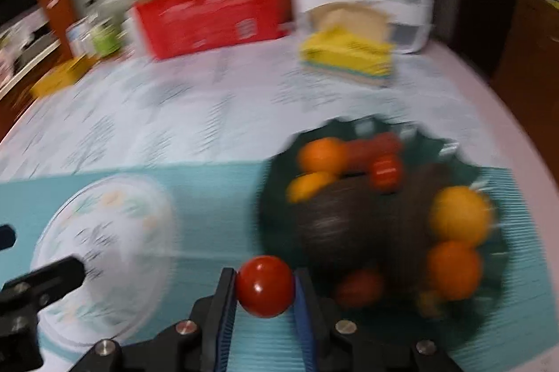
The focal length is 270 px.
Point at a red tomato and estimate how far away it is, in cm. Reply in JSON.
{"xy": [266, 286], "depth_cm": 10.9}
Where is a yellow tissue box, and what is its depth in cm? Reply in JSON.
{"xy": [347, 52], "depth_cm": 33.1}
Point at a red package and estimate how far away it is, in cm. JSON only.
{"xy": [210, 17], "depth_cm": 42.0}
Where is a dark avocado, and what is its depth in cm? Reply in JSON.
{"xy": [332, 224], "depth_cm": 17.0}
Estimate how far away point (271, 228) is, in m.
0.21
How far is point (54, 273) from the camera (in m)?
0.10
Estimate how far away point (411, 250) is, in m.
0.17
